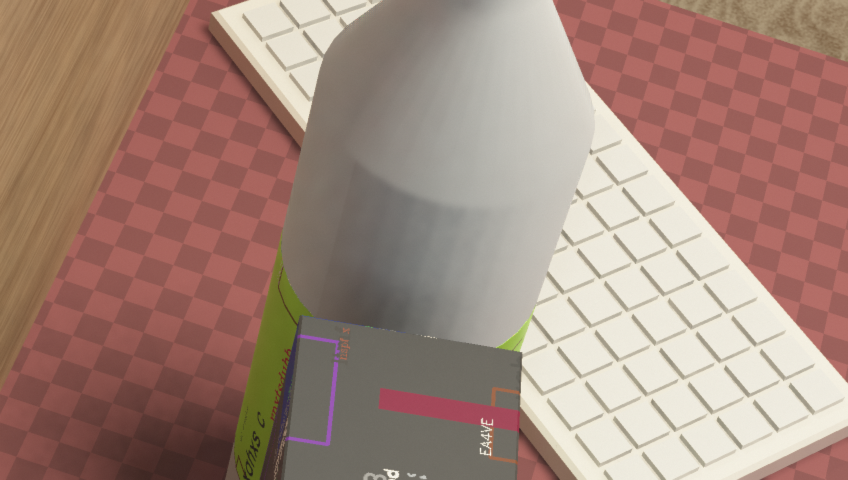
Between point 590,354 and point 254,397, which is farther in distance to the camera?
point 590,354

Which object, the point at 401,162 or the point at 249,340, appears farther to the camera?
the point at 249,340

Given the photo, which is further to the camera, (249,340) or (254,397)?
(249,340)

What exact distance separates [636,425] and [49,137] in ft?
0.850

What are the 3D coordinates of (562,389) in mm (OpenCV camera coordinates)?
(54, 59, 1054)

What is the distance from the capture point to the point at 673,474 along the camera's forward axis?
1.033 metres

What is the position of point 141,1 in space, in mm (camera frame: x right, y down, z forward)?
(-110, -93, 1048)

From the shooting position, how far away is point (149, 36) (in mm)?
1096

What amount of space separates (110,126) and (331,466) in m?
0.326

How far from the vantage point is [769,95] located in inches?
47.41

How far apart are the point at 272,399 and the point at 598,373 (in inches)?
7.46

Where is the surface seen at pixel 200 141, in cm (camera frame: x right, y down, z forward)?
(-9.3, -4.1, 112.1)

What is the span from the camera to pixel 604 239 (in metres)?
1.105

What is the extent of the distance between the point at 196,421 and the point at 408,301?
0.208 meters

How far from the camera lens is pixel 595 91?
1185mm

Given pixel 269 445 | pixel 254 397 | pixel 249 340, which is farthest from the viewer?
pixel 249 340

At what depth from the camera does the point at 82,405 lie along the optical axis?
3.355ft

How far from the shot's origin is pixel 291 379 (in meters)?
0.807

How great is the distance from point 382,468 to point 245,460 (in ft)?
0.579

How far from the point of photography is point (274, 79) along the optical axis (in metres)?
1.133

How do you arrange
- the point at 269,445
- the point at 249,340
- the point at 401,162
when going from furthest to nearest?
the point at 249,340 → the point at 269,445 → the point at 401,162

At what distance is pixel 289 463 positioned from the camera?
78.1 centimetres

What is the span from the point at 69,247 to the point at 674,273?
0.246 m
